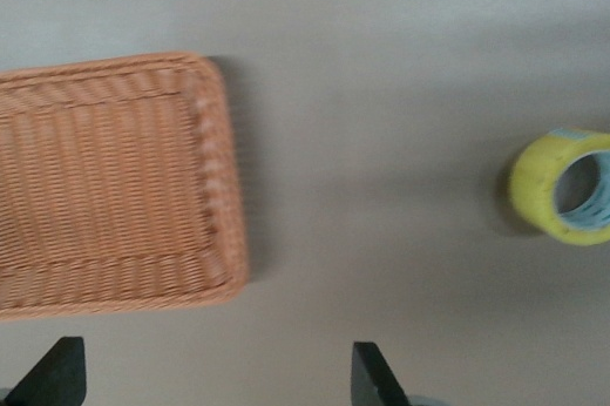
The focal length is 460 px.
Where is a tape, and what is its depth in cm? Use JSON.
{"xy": [589, 224], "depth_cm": 45.5}
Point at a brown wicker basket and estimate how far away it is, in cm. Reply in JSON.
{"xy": [62, 189], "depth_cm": 49.6}
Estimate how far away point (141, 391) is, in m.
0.567
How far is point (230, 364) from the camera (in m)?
0.552
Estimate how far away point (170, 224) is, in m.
0.501
